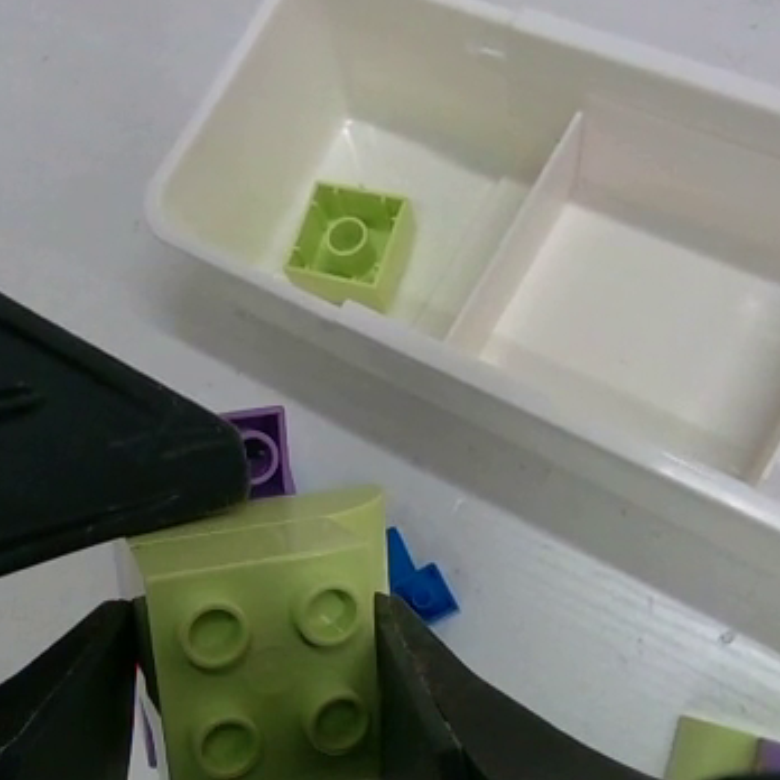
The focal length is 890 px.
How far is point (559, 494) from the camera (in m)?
0.265
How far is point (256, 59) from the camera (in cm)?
26.0
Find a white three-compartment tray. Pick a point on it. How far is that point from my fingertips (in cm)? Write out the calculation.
Where the fingertips would meet: at (255, 618), depth ~ 14.9 cm
White three-compartment tray: at (698, 283), depth ~ 26.2 cm
Ahead = object depth - fingertip depth = 26.2 - 14.9 = 11.3 cm
Right of the fingertips ~ 12.8 cm
Down from the fingertips ~ -8.5 cm
Total distance = sqrt(ahead**2 + right**2 + down**2) = sqrt(11.3**2 + 12.8**2 + (-8.5)**2) = 19.1 cm
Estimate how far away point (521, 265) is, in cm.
26.9
